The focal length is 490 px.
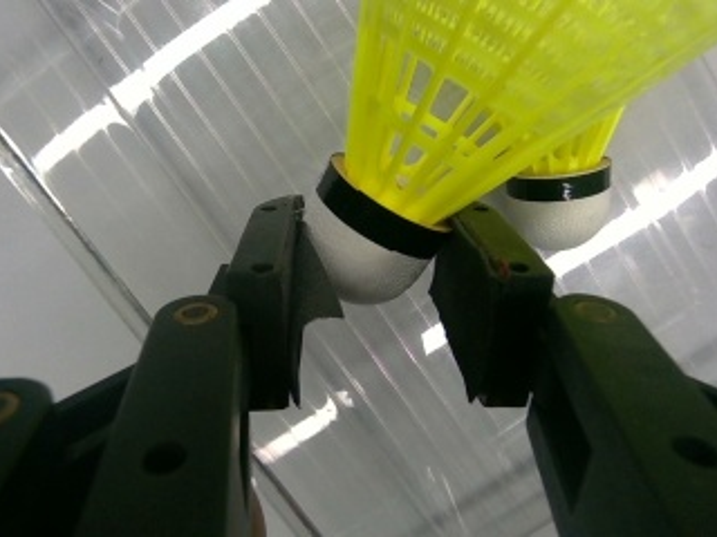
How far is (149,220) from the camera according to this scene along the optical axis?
0.145 meters

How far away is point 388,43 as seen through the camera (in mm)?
85

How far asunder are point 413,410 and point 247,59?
0.396 ft

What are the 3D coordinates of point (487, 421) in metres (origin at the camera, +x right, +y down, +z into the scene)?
(0.043, 0.051, 0.162)

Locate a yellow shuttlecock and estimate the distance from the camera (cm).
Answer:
(397, 224), 9.5 cm

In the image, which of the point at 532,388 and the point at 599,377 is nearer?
the point at 599,377

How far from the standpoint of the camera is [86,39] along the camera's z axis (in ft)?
0.448

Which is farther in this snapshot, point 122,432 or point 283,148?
point 283,148

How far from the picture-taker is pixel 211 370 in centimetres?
6.4

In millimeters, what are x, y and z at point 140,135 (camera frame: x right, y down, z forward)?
(-65, -40, 141)

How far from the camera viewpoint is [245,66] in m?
0.140

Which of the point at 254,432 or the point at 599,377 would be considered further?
the point at 254,432

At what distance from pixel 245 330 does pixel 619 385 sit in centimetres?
5.5

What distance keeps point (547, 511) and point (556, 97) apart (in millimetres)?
147

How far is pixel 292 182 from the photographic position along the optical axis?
14.6cm

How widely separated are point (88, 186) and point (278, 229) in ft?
0.268

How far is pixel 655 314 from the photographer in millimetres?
161

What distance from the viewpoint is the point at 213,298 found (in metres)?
0.079
